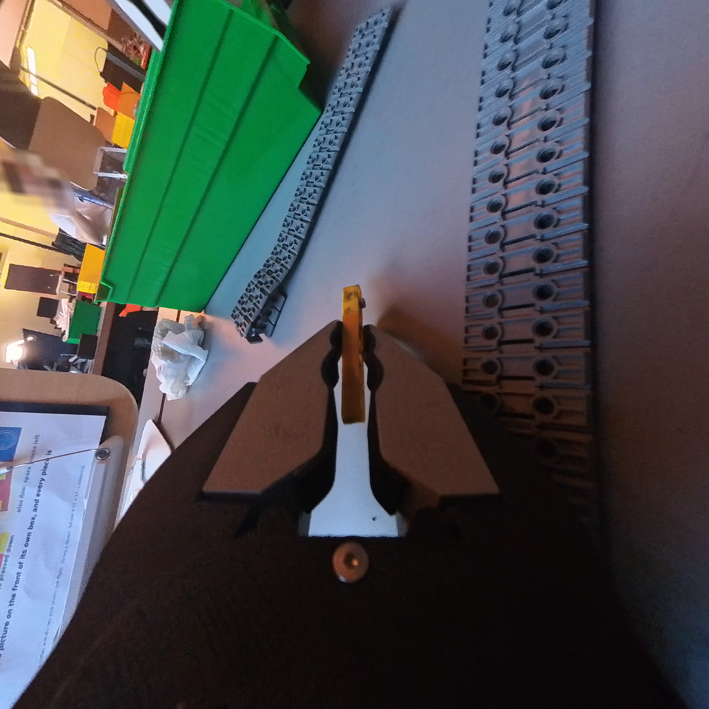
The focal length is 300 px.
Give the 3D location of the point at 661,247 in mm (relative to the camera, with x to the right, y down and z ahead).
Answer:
(84, -29, 82)

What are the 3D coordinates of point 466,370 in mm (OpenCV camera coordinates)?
(41, 6, 110)

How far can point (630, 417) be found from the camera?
8.0cm

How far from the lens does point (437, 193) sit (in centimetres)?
14.1

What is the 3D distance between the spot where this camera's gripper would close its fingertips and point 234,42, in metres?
0.197

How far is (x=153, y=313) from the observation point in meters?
1.718

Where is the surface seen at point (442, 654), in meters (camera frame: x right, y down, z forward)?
(0.012, 0.041, 0.041)

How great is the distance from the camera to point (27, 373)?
29.5 centimetres

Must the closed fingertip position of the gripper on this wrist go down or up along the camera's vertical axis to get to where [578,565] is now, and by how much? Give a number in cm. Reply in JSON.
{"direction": "down", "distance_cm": 5.2}

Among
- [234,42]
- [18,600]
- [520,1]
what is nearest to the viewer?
[520,1]

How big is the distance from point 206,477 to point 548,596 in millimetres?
67

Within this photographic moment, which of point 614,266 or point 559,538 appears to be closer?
point 559,538

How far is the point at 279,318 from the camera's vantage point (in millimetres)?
232

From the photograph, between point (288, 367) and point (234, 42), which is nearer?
point (288, 367)

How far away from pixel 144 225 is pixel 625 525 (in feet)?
1.157

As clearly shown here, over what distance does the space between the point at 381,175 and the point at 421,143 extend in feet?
0.088

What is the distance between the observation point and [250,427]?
7.9 centimetres

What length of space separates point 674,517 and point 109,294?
1.372 ft

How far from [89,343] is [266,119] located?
5.351 feet

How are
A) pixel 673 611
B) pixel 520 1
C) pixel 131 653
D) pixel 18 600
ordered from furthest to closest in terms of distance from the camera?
1. pixel 18 600
2. pixel 520 1
3. pixel 673 611
4. pixel 131 653

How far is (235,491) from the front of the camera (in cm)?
6.4

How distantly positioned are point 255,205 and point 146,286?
0.488 feet

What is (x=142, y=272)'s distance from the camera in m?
0.300

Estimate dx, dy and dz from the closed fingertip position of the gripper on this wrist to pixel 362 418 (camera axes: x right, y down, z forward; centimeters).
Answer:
(0.3, 4.0, -3.9)

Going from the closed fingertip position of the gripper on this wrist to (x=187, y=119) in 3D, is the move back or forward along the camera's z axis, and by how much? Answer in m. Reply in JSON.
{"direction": "forward", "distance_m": 0.057}

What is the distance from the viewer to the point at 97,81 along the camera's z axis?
4.457 metres
